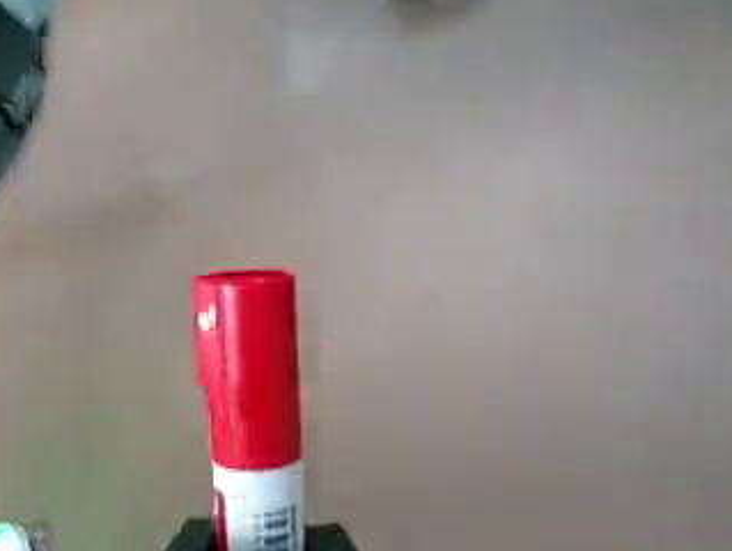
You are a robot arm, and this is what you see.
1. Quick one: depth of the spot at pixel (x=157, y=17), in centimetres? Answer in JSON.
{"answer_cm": 82.2}
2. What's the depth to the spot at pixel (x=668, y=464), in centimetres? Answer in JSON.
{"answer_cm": 38.3}
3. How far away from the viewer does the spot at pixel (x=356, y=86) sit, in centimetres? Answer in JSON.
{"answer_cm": 61.4}
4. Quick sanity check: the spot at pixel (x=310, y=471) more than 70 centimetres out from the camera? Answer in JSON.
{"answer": false}
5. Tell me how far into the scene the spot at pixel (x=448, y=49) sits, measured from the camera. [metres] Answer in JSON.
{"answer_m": 0.585}
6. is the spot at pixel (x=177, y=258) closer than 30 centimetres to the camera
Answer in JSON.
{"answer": false}
